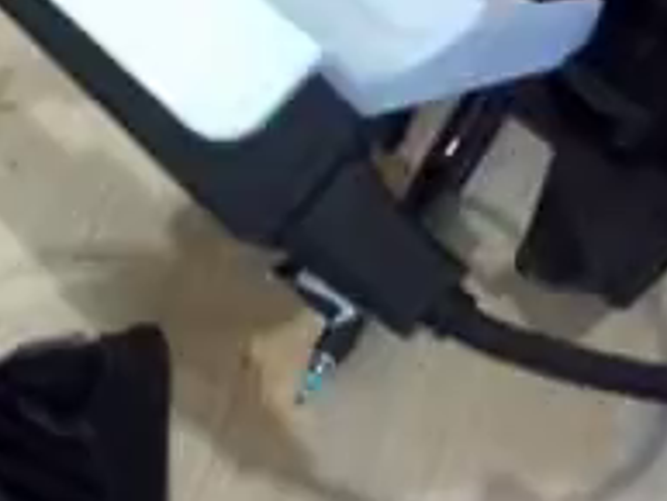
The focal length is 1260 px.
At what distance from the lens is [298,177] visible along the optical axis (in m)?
0.203

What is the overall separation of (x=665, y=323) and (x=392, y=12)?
22.3 centimetres

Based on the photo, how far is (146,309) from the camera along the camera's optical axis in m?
0.404

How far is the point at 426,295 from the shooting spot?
0.657ft

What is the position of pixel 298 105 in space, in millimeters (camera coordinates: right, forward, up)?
(-6, 203, 23)

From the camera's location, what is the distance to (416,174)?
428mm

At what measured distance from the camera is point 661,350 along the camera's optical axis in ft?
1.380

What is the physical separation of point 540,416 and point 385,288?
219 mm

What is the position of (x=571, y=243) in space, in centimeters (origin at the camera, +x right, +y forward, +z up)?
(6.3, 34.8, 0.2)

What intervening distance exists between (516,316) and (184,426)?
0.373 feet

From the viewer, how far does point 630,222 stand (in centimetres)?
32.8

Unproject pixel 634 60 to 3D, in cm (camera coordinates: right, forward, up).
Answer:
(6.9, 30.5, 4.4)

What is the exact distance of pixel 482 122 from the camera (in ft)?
1.412

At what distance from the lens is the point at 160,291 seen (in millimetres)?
407

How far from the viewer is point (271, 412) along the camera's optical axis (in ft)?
1.303
